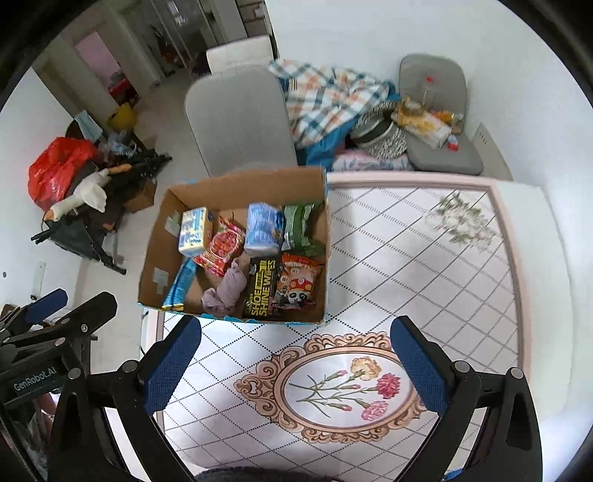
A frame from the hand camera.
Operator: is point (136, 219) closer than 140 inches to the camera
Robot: yes
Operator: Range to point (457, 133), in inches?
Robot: 32.2 inches
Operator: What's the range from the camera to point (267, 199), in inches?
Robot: 17.5 inches
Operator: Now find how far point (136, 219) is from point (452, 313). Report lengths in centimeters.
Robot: 201.5 centimeters
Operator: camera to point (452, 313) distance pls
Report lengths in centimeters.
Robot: 33.5 centimeters
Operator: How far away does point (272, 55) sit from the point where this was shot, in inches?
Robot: 34.0 inches
